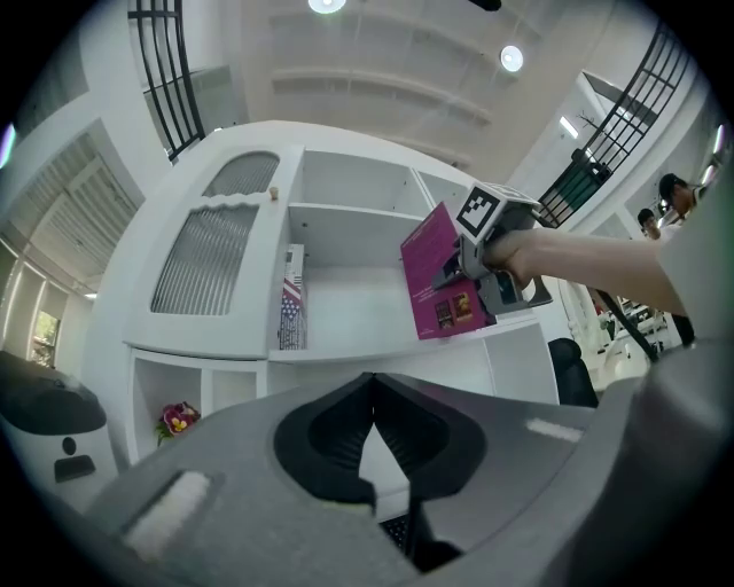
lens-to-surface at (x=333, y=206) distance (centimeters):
38
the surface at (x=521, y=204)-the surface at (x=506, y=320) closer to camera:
surface at (x=521, y=204)
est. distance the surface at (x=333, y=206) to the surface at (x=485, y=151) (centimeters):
544
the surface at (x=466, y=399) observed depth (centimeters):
6
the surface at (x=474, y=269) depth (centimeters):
19
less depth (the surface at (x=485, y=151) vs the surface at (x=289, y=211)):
surface at (x=289, y=211)
